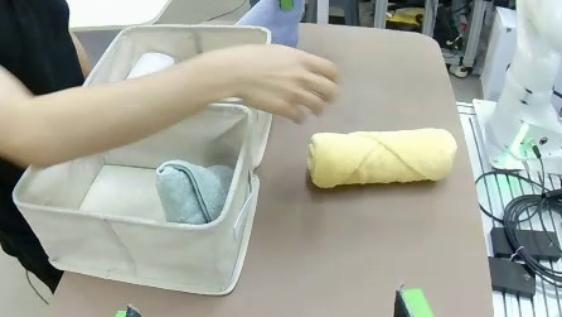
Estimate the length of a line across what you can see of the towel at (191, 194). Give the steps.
Physical size ≈ 6.5 cm
Opposite edges: (188, 224), (195, 166)
Size in pixels = sqrt((195 - 188)^2 + (224 - 166)^2) = 58 px
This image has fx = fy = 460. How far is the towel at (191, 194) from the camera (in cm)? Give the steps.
Depth = focal length * physical size / size in pixels = 460 * 6.5 / 58 = 51.6 cm
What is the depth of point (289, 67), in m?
0.491
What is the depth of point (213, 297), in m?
0.577
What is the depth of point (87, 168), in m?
0.711
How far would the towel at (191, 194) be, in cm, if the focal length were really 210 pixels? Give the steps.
Depth = focal length * physical size / size in pixels = 210 * 6.5 / 58 = 23.5 cm
